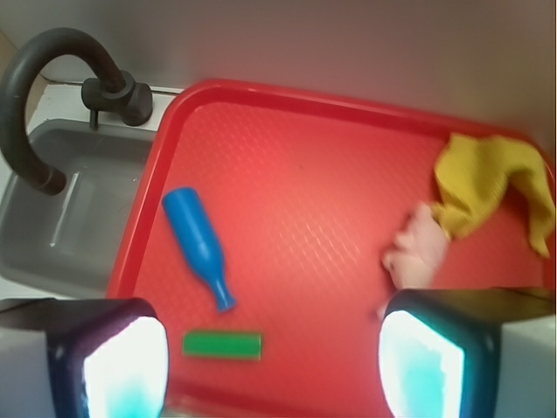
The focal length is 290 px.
Camera-to-spot at (231, 171) range? approx. 299 millimeters
Does the gap between the lens and the spot at (522, 282) exceed 700 millimeters? (Y/N) N
whether the spot at (318, 337) is farther from the viewer than the spot at (42, 259)
(Y/N) N
Along the viewing direction, how far away is the spot at (225, 374)? approx. 253 millimeters
